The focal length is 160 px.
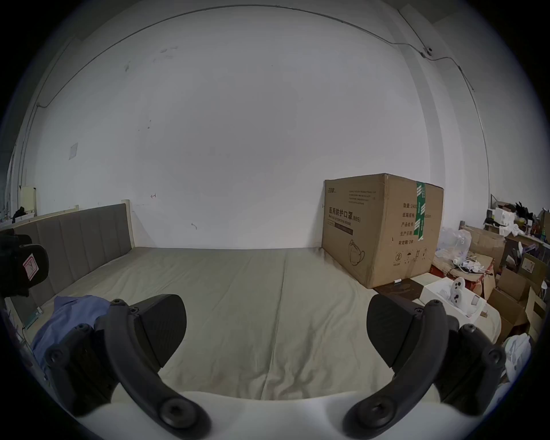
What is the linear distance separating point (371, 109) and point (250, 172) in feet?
3.788

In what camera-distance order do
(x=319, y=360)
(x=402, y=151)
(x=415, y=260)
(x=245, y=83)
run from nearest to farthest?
(x=319, y=360) → (x=415, y=260) → (x=245, y=83) → (x=402, y=151)

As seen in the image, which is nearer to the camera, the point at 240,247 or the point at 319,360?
the point at 319,360

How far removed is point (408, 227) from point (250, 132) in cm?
106.6

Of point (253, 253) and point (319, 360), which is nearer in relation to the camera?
point (319, 360)

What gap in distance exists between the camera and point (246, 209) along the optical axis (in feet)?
3.532

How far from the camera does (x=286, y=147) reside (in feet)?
3.391

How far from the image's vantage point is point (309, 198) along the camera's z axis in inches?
44.04

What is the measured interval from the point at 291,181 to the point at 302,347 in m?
0.954

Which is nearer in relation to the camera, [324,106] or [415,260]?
[415,260]

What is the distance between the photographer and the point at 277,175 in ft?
3.491

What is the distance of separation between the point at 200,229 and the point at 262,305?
2.482ft

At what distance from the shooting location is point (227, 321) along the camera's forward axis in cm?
42.7

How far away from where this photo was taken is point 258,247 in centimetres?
112.6

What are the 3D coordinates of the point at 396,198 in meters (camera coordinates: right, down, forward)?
(0.495, -0.087, 0.540)

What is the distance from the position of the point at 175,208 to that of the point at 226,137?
607mm

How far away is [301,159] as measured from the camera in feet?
3.481

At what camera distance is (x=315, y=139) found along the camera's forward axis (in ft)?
3.411

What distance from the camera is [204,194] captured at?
1025 millimetres

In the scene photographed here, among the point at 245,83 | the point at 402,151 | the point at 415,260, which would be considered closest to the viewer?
the point at 415,260

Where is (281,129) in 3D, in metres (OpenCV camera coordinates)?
(0.045, -0.625, 1.003)

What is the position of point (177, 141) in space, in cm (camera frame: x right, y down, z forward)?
(-68.6, -55.8, 93.2)

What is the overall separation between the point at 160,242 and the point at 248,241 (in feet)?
2.262
